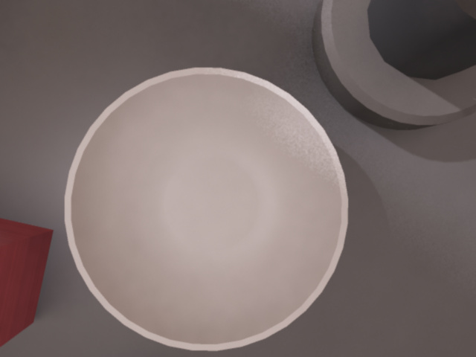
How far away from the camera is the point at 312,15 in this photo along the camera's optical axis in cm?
24.3

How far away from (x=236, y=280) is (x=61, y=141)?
0.125 metres

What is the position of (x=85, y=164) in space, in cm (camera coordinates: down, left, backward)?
(-0.7, 7.4, -20.9)

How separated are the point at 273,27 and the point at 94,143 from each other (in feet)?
0.385

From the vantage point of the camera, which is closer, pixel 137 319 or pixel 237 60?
pixel 137 319

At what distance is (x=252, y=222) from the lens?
0.241m

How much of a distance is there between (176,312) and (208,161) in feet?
0.269

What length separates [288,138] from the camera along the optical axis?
0.225 meters

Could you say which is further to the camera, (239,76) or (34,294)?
(34,294)

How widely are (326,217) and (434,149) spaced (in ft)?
0.265

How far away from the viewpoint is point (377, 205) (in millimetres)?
245

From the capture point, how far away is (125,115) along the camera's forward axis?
0.213 metres

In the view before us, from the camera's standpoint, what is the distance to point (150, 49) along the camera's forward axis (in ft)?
0.798

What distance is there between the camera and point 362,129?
244 mm

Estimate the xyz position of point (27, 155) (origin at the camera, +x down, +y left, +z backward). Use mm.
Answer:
(-13, 119, -244)

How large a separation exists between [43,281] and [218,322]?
10.5cm

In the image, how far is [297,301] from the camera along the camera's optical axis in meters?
0.210

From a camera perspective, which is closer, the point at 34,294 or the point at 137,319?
the point at 137,319

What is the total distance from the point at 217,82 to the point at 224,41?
0.145 ft

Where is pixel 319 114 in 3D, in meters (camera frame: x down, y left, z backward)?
(-0.036, -0.046, -0.244)

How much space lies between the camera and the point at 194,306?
22.7 centimetres
